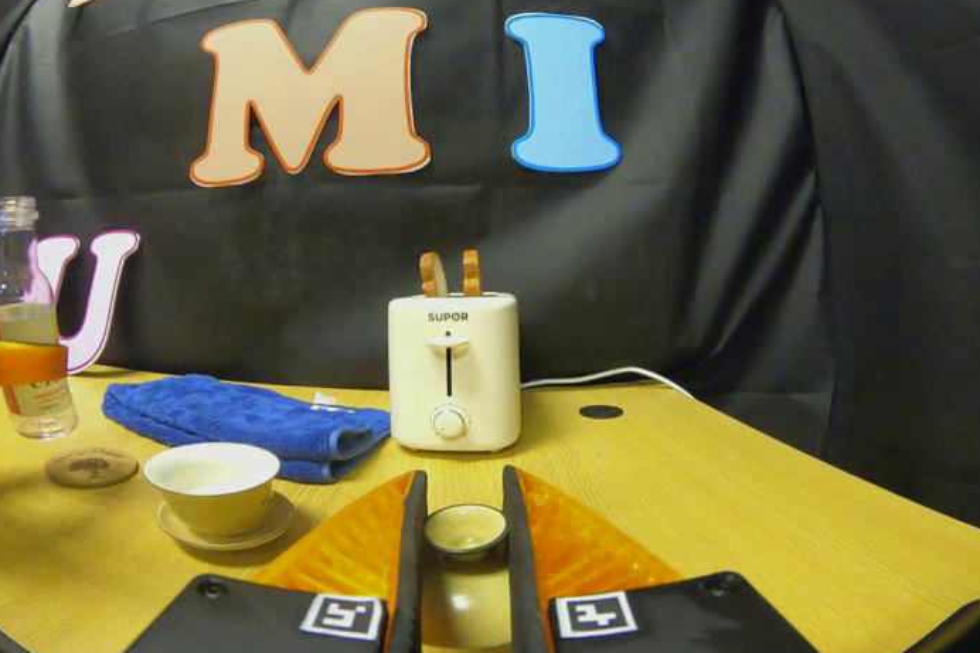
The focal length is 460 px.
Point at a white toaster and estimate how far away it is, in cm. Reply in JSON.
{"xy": [452, 333], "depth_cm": 41.9}
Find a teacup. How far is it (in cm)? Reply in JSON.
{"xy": [214, 478], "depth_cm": 24.7}
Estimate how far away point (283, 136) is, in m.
0.65
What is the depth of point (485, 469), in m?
0.39
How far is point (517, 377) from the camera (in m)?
0.43
